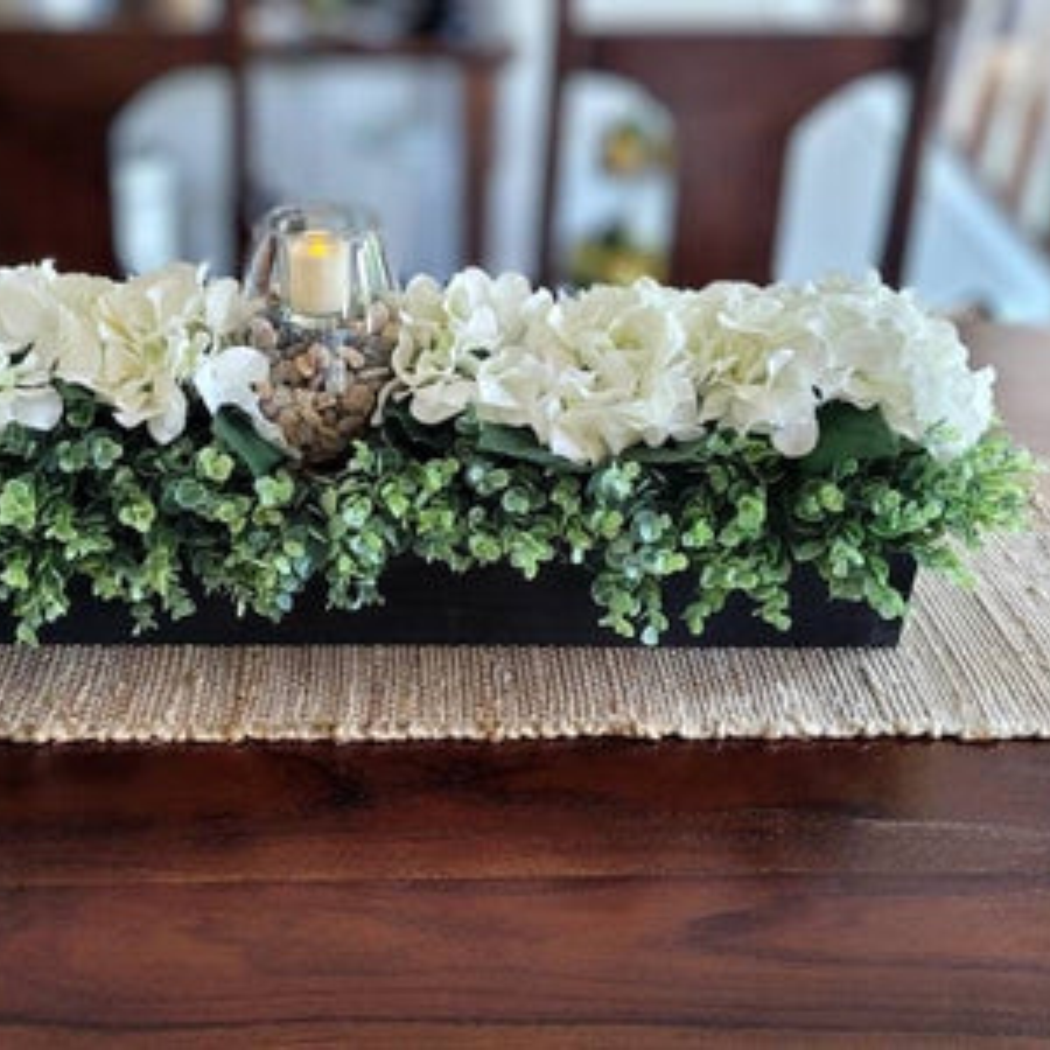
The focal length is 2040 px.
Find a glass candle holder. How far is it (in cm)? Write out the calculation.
Position in the image: (320, 323)
Edge pixels: (316, 204), (327, 460)
Size in pixels = sqrt((327 - 316)^2 + (460 - 204)^2) = 256 px
Real size ≈ 13.0 cm
Depth = focal length * real size / size in pixels = 2040 * 13.0 / 256 = 103.6 cm
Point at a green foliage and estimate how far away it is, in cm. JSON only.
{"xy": [313, 526], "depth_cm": 101.6}
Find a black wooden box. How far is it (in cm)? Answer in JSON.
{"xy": [211, 617], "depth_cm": 107.5}
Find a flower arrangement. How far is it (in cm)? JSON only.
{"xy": [229, 512], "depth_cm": 100.1}
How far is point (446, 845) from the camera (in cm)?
96.0
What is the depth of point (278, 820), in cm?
97.8
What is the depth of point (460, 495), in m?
1.018
